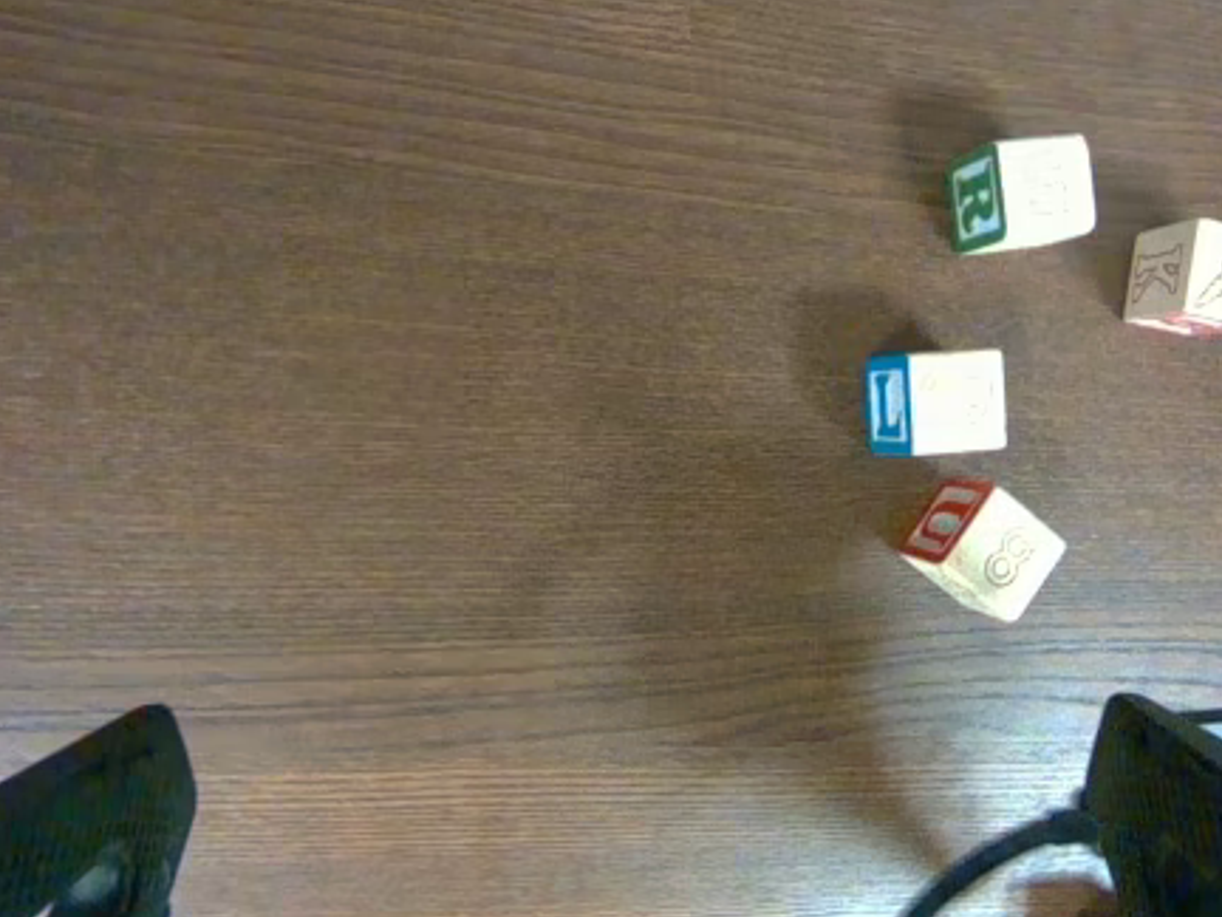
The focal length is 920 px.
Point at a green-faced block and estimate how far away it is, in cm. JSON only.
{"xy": [974, 182], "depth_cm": 28.6}
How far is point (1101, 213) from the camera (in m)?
0.313
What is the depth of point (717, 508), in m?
0.289
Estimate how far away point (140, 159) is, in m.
0.256
